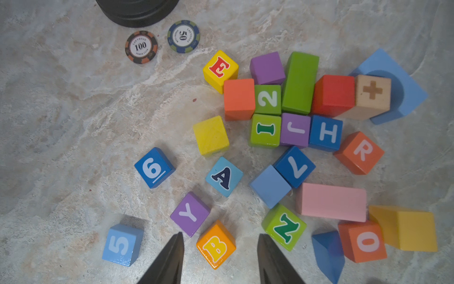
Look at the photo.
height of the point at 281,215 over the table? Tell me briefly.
Its height is 2.1 centimetres.

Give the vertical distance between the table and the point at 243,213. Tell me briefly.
Its height is 0.0 centimetres.

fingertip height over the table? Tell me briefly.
The drop is 8.2 centimetres.

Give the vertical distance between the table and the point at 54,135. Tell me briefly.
Its height is 0.0 centimetres.

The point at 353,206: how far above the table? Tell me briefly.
It's 1.6 centimetres up.

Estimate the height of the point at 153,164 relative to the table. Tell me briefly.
Its height is 1.6 centimetres.

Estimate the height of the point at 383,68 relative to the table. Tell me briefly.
Its height is 3.1 centimetres.

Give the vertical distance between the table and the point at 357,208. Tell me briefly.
It's 1.6 centimetres up.

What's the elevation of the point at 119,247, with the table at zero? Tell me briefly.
It's 1.5 centimetres up.

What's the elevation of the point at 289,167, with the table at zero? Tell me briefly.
It's 1.6 centimetres up.

